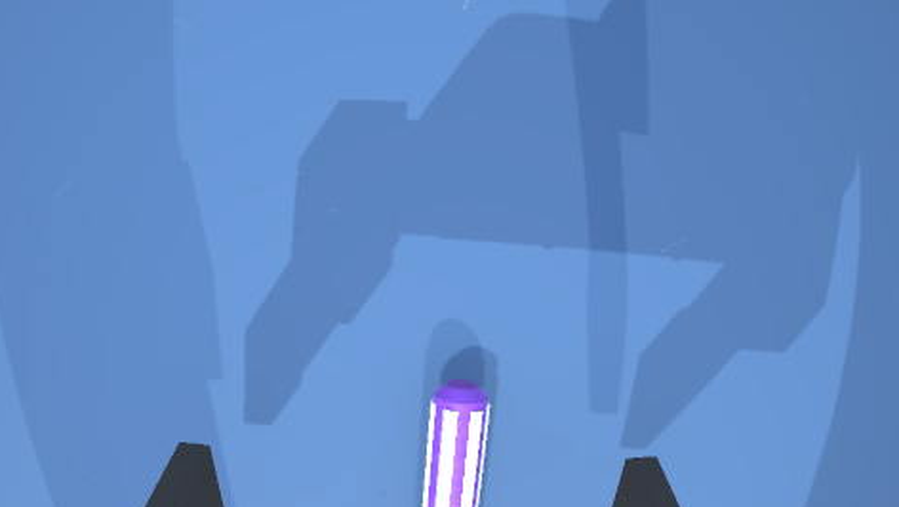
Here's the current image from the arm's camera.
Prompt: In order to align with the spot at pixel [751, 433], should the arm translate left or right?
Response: right

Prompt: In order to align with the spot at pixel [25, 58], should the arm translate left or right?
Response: left

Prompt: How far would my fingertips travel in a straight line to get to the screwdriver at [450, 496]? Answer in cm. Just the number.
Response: 1.5

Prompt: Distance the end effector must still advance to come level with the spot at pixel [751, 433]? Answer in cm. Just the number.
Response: 2.2

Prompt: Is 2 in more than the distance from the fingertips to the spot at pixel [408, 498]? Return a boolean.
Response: true

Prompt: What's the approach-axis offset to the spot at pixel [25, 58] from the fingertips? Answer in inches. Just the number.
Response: 2.2

